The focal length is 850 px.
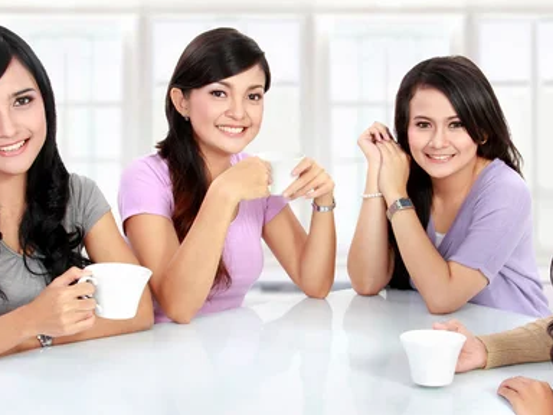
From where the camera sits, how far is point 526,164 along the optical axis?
4.53 meters

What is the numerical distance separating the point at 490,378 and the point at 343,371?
0.74 ft

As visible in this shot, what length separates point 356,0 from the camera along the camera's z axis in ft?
14.7

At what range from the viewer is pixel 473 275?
5.80 feet

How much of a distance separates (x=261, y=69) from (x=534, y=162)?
2.95 meters

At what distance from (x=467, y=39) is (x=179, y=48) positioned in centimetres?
154

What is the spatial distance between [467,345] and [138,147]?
3.42m

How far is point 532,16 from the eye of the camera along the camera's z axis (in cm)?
448

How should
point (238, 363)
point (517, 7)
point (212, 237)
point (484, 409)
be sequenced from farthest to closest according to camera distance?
point (517, 7) > point (212, 237) > point (238, 363) > point (484, 409)

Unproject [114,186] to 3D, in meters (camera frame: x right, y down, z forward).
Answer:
(-0.87, -0.11, 4.60)

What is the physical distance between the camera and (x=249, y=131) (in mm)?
1929

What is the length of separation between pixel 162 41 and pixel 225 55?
2.81 m

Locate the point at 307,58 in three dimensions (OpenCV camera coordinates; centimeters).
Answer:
(17, -80, 454)

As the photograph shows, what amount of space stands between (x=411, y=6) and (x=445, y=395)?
3586 millimetres

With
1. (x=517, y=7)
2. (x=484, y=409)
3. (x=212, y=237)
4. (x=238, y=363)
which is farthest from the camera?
(x=517, y=7)

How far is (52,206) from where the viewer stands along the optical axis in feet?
5.44

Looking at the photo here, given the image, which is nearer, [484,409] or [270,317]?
[484,409]

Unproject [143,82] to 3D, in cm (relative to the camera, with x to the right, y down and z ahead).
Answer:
(-70, -66, 455)

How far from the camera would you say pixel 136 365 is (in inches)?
52.6

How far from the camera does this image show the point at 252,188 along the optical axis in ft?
5.63

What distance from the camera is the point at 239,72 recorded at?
187 centimetres

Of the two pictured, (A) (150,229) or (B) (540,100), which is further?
(B) (540,100)

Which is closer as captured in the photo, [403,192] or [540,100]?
[403,192]
